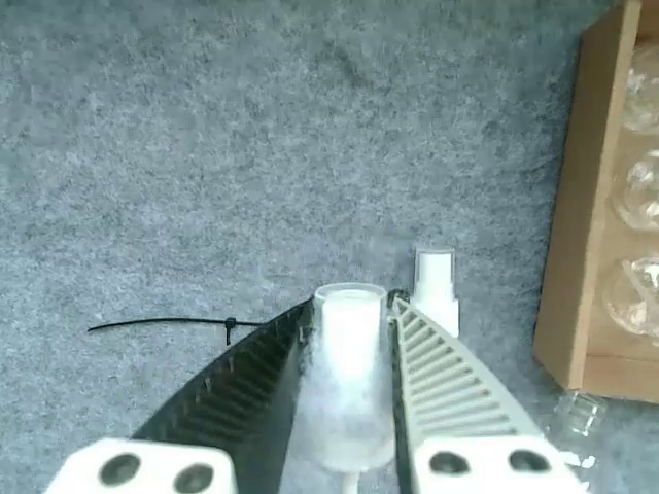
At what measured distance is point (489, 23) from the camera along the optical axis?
20.4 centimetres

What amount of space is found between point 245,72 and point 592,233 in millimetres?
162

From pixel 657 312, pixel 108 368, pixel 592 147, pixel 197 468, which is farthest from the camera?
pixel 108 368

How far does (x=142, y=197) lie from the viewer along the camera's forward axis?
0.753 ft

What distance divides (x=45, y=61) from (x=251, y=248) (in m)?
0.133

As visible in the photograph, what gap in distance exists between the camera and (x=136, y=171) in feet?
0.747

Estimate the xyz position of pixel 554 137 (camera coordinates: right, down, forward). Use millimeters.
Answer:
(101, -49, 209)

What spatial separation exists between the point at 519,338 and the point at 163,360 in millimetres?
180

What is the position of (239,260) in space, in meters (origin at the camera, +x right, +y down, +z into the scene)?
(-0.044, 0.007, 0.230)

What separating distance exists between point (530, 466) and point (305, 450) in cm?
6.6

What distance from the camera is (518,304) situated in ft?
0.729

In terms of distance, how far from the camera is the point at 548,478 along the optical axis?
7.0 centimetres

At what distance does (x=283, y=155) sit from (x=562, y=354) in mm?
148

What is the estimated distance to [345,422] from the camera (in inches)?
4.81

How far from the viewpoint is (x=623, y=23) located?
163 millimetres

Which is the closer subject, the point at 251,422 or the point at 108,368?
the point at 251,422

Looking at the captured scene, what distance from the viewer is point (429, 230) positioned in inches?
8.66

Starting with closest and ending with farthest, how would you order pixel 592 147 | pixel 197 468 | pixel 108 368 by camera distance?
pixel 197 468
pixel 592 147
pixel 108 368

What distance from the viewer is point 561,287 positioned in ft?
0.644

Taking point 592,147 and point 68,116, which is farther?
point 68,116

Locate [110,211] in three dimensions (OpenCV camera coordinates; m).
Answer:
(-0.108, -0.017, 0.232)

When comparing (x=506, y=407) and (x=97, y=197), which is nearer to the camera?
(x=506, y=407)

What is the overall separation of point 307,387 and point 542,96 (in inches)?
6.52
